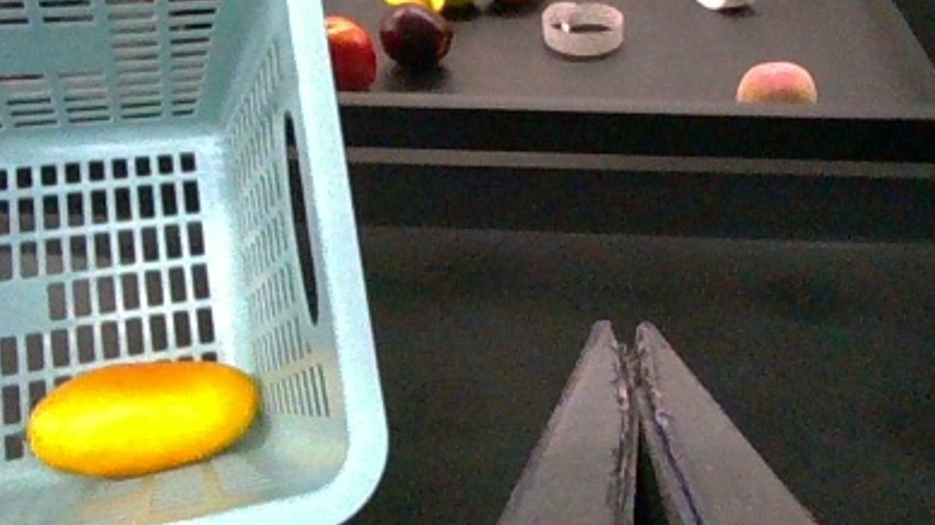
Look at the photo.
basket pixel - (x=316, y=333)
